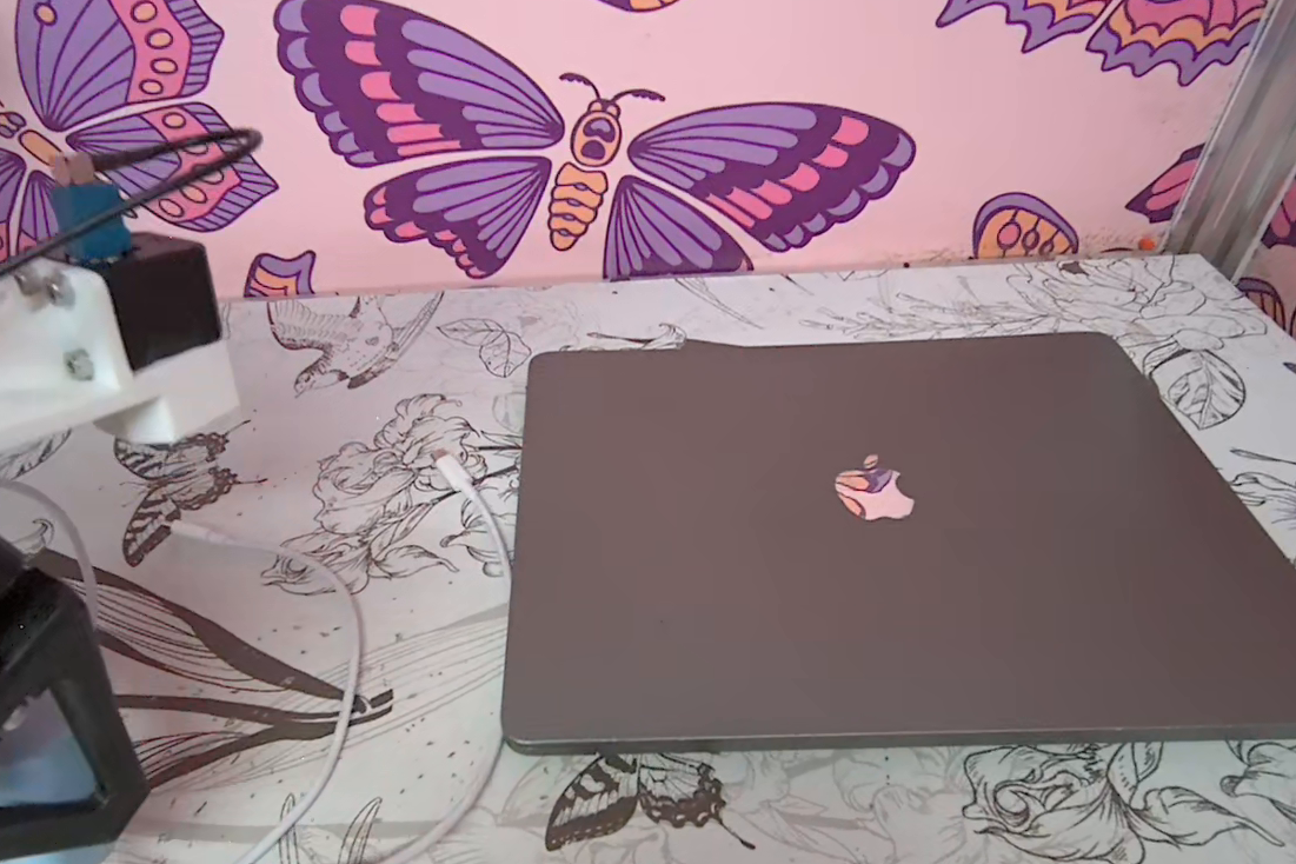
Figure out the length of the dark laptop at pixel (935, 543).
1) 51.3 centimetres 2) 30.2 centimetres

2

